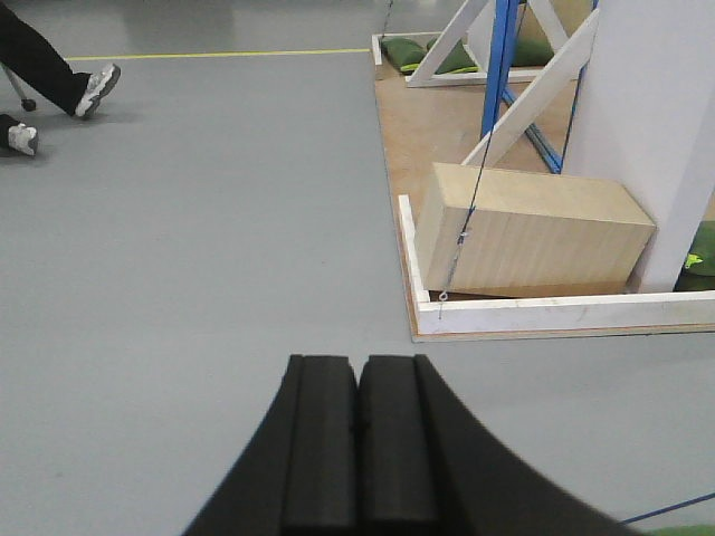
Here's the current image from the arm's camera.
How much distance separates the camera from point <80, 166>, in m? About 2.19 m
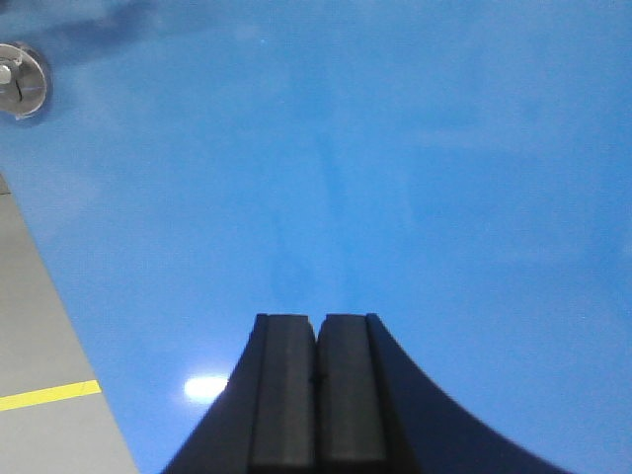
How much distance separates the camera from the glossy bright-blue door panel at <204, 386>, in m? About 0.54 m
